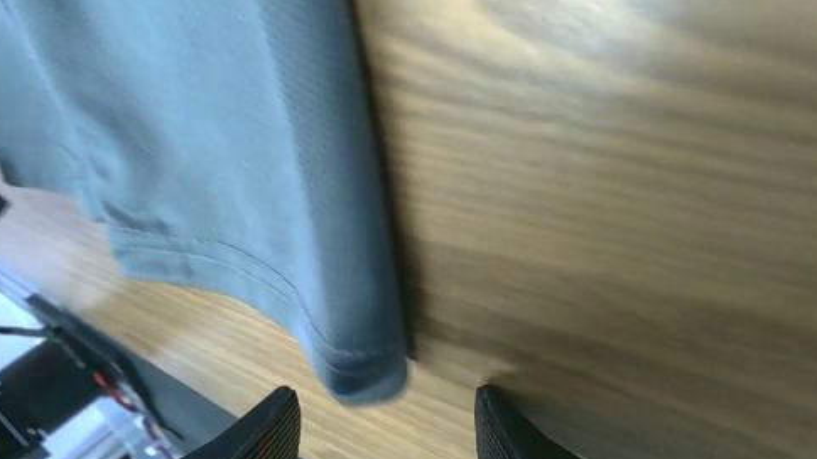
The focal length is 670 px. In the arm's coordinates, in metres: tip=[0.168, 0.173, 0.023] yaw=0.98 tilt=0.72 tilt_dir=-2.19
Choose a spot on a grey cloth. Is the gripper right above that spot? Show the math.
Grey cloth: at (154, 59)
Going straight down, the gripper lands at: (390, 393)
Offset right in the picture ≈ -0.070 m
Offset up in the picture ≈ 0.056 m
Picture right, in the arm's axes = (cos(yaw), sin(yaw)) = (cos(0.98), sin(0.98)) = (0.557, 0.830)
Picture up, in the arm's axes = (-sin(yaw), cos(yaw)) = (-0.830, 0.557)
Move = offset right × picture right + offset up × picture up = -0.070 × (0.557, 0.830) + 0.056 × (-0.830, 0.557) = (-0.085, -0.027) m
Target = tip + move = (0.168, 0.173) + (-0.085, -0.027) = (0.083, 0.146) m
Distance to move = √((-0.085)² + (-0.027)²) = 0.089 m
Lined up (within 0.02 m)? 0.089 ≥ 0.02, so no
